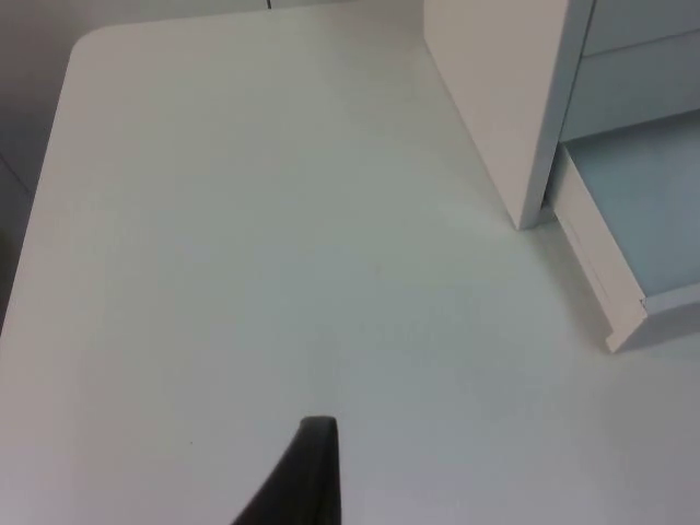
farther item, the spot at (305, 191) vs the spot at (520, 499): The spot at (305, 191)
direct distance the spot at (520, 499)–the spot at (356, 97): 400mm
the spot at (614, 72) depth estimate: 427mm
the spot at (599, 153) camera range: 542mm
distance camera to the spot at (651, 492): 431mm
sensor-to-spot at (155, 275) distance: 552mm
